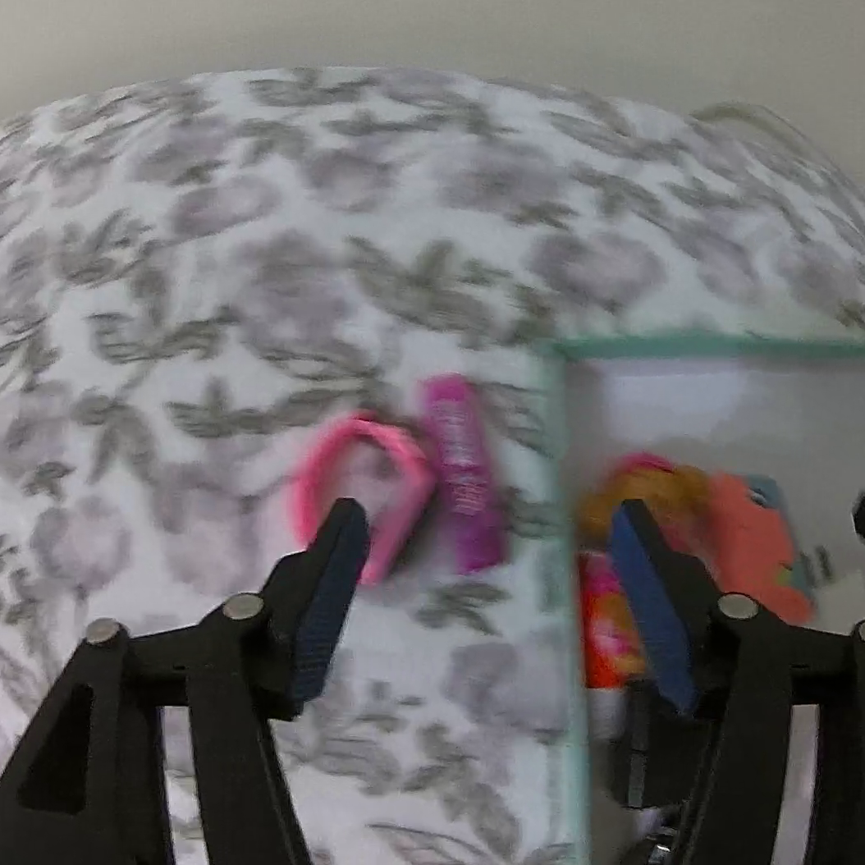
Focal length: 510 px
In a pixel editor, which arrow, left or right, would you hold to drag a marker placed on the toy dog over to the purple tube?
A) right
B) left
-> B
A person stands across from the camera looking straight at it. To that person, is the purple tube on the left or right side of the toy dog?
A) left
B) right
-> B
